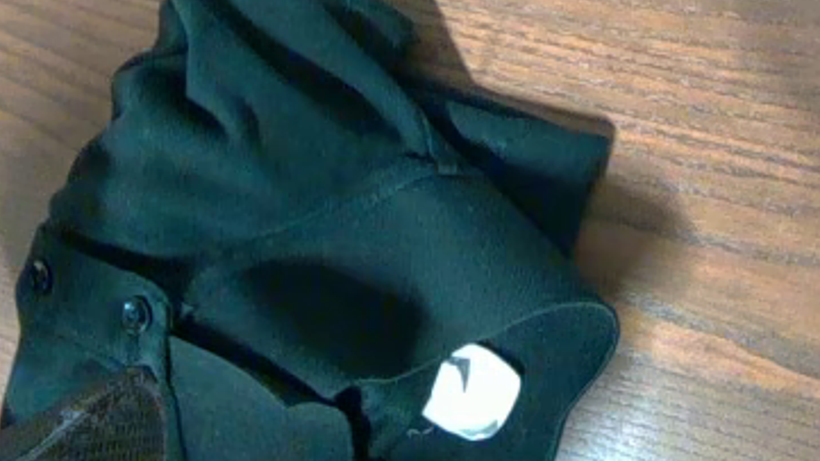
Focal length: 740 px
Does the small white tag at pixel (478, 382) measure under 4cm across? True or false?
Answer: true
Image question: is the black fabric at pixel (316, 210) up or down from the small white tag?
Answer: up
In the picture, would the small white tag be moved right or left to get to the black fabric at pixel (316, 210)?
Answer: left
